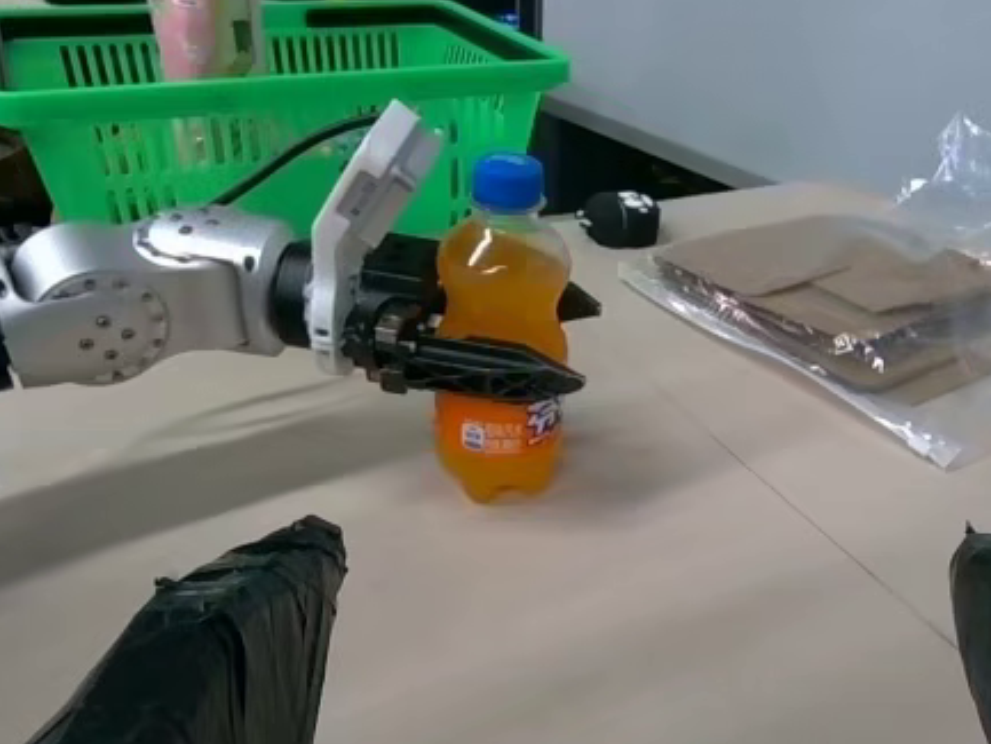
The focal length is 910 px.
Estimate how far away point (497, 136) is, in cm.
71.0
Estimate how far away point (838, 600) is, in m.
0.37
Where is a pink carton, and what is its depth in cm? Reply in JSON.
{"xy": [197, 3], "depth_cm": 59.9}
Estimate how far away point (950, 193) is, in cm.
67.6
